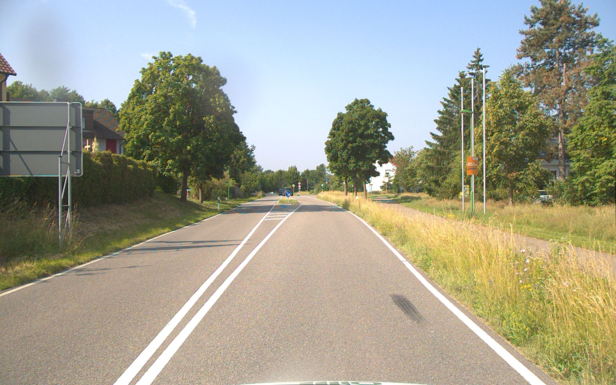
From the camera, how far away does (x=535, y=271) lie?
660 centimetres

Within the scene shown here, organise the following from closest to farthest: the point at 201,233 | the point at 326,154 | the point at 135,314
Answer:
the point at 135,314 → the point at 201,233 → the point at 326,154

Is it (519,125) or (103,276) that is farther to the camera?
(519,125)

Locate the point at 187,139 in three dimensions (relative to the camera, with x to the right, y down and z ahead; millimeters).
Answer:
(-9138, -3442, 37651)

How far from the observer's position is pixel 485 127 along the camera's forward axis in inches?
1157

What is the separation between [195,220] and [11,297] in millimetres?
17964

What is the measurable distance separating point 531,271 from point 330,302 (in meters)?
2.88

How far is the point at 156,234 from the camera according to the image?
1807cm

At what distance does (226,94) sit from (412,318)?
35.5 metres

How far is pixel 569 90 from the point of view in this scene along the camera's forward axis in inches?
1538

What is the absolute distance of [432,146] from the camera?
2599 inches

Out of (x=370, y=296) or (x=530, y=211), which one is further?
(x=530, y=211)

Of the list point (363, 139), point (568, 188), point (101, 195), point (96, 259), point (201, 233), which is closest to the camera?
point (96, 259)

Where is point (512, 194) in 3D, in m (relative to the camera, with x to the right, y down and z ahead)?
(15.18, 0.38, 39.49)

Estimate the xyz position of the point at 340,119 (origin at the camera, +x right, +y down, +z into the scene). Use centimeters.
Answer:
(278, -681, 5258)

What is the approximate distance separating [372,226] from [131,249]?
422 inches

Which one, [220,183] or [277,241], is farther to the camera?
[220,183]

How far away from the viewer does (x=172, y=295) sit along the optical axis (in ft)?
25.0

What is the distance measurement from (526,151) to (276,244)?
78.9ft

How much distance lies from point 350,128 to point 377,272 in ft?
140

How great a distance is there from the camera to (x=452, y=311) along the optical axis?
264 inches

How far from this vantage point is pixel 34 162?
42.3ft

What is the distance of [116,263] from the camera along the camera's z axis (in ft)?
37.3
